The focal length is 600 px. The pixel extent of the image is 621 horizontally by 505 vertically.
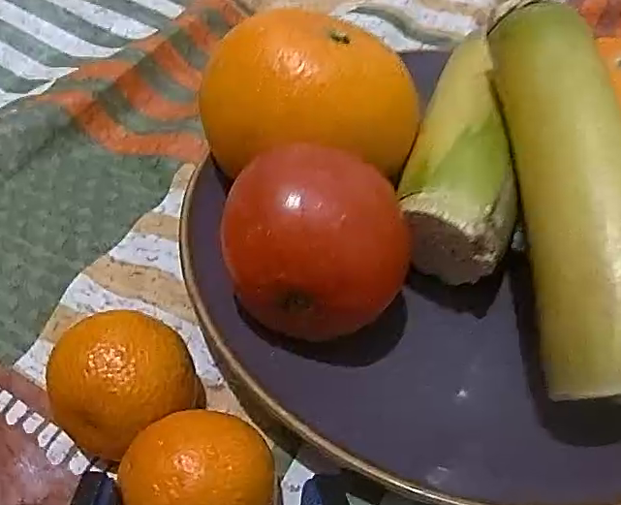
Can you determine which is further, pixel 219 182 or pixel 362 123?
pixel 219 182

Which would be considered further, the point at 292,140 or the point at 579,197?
the point at 292,140

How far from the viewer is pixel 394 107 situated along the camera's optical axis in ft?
0.55

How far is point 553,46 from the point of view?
14.9 cm

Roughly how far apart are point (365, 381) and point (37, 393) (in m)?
0.09

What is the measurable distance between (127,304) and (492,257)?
0.10 meters

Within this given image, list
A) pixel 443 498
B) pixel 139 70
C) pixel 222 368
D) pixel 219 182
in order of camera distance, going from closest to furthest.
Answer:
1. pixel 443 498
2. pixel 222 368
3. pixel 219 182
4. pixel 139 70

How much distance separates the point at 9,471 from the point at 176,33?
0.21m

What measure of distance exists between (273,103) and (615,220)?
0.09m

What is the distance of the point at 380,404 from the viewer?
0.14m

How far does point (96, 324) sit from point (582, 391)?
0.11 meters

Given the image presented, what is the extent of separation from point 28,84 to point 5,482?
0.23m

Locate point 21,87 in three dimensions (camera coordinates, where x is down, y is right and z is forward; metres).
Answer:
(-0.094, -0.150, 0.289)

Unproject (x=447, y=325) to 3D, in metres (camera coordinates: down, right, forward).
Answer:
(0.019, 0.038, 0.161)

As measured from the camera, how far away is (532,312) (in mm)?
161

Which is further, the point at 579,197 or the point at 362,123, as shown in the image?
the point at 362,123

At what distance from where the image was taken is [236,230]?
0.14 meters

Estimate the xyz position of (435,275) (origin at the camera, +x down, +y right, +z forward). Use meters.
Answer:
(0.006, 0.036, 0.168)

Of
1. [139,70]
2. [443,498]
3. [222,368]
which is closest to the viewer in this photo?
[443,498]

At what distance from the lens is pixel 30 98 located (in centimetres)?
25.4

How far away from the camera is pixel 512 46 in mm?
157

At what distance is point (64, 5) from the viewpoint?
310mm

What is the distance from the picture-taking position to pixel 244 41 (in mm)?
168
